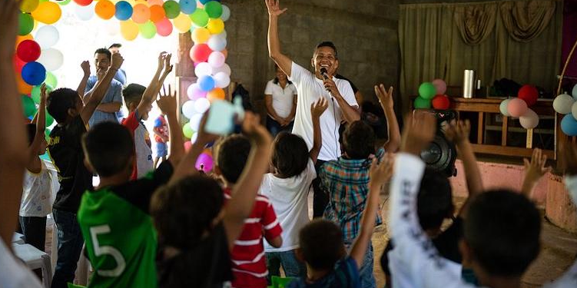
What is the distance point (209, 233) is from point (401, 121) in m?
8.25

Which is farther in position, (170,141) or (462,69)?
(462,69)

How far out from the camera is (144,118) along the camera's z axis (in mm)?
3197

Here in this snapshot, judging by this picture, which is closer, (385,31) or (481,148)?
(481,148)

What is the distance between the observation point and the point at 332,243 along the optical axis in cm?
156

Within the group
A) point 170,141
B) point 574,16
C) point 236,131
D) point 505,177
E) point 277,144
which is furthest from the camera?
point 574,16

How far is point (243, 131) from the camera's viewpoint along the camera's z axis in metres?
1.29

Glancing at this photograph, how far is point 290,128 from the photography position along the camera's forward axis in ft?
20.3

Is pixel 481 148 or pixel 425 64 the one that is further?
pixel 425 64

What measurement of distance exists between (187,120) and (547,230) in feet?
11.9

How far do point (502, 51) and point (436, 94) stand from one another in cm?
215

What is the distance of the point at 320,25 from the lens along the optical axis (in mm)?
8007

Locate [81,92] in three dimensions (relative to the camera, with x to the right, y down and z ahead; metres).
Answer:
(-1.20, -0.30, 3.24)

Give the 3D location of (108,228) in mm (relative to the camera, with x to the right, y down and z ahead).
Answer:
(-464, 218, 1449)

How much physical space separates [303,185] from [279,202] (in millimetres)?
127

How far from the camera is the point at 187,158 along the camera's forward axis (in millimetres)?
1560

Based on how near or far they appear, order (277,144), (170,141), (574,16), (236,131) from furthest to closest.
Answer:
1. (574,16)
2. (236,131)
3. (277,144)
4. (170,141)

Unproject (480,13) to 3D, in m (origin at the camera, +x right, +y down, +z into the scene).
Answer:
(3.05, -2.08, 8.96)

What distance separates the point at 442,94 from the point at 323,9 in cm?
207

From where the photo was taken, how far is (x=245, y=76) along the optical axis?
695 cm

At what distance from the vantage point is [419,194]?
1.55 metres

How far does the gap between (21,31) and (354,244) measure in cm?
291

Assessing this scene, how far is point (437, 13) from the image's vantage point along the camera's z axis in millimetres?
9312
